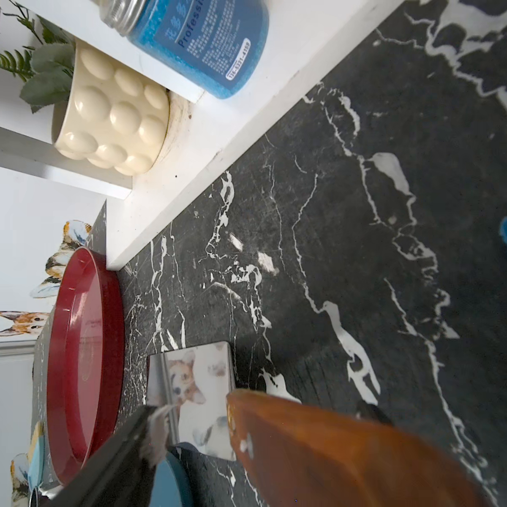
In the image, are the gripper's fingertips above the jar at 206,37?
Nope.
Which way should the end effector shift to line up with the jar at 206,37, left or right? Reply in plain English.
To reach the jar at 206,37, the hand has to go left.
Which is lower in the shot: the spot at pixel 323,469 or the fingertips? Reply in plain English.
The spot at pixel 323,469 is lower in the shot.
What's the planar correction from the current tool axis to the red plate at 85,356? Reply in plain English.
To center the red plate at 85,356 on the tool axis, the gripper moves 27.0 centimetres left and 23.8 centimetres down.
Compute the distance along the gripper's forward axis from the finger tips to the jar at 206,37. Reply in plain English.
Moving straight along its axis, the tool tip reaches the level of the jar at 206,37 after 14.1 centimetres.
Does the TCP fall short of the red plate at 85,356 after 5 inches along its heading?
yep
